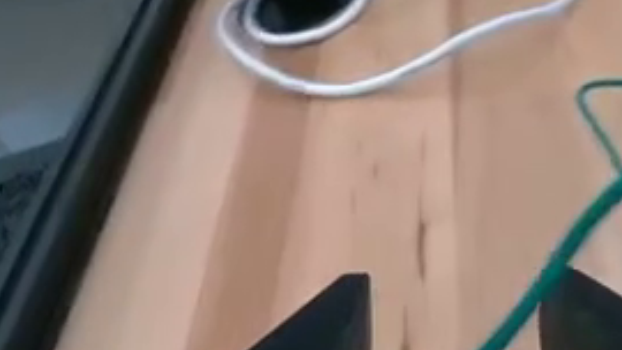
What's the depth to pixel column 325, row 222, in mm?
Maybe 256 mm.
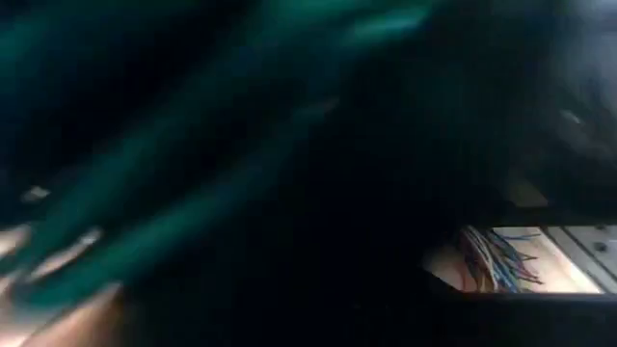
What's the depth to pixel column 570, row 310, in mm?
Maybe 35 mm.
